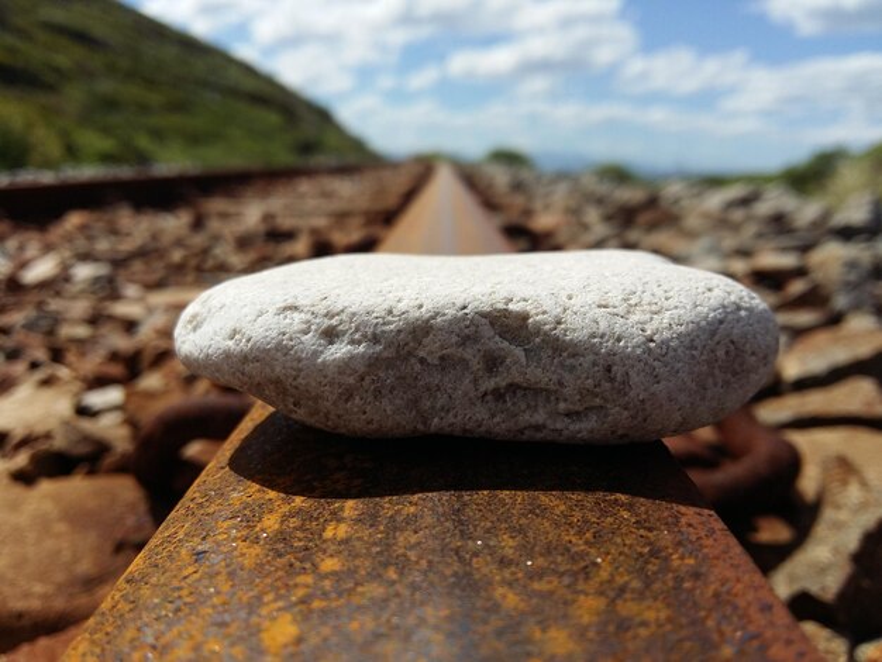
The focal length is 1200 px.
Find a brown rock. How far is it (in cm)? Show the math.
Pixel: (830, 547)
Opposite edges: (805, 617), (857, 469)
Span in the image = √((857 - 805)² + (617 - 469)²) = 157 px
True span ≈ 7.0 cm
Distance from the camera = focal length × true span / span in the image = 1200 × 7.0 / 157 = 53.5 cm
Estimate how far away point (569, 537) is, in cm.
47.4
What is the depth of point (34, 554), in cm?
51.9
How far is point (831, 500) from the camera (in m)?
0.549
